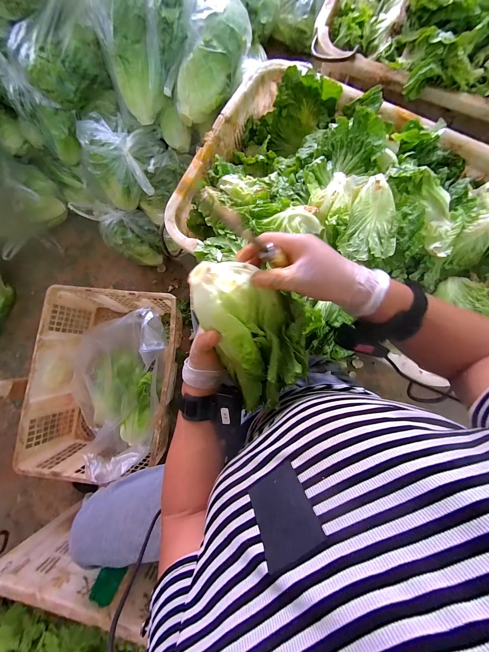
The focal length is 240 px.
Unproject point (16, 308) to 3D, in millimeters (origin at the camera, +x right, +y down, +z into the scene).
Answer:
(-869, -68, 904)

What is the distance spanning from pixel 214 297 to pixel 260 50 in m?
1.08

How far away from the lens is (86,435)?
73.7cm

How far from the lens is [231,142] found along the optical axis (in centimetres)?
57.4

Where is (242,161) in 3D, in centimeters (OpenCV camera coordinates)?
(-0.6, -38.3, 55.2)

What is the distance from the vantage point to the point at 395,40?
1.675ft

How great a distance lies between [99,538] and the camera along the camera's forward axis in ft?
1.29

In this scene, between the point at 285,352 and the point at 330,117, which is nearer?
the point at 285,352

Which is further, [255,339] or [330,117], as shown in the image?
[330,117]

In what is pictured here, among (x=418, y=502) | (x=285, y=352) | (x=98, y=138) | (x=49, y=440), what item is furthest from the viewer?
(x=49, y=440)

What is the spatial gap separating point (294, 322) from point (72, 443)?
0.79 meters

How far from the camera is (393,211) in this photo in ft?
1.32

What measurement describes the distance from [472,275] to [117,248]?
3.108 feet

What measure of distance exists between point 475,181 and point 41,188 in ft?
3.98

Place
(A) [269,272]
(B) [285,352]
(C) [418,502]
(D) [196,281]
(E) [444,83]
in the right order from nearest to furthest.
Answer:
1. (C) [418,502]
2. (A) [269,272]
3. (D) [196,281]
4. (B) [285,352]
5. (E) [444,83]

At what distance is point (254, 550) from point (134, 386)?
55.4cm

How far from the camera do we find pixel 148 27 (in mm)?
492

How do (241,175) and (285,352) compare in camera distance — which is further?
(241,175)

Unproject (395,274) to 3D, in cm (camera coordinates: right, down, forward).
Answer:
(29.9, -10.2, 47.0)

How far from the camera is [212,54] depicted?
1.671 feet

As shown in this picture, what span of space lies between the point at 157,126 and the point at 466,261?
80.1 centimetres

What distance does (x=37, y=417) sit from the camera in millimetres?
627

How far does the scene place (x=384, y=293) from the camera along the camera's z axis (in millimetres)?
247
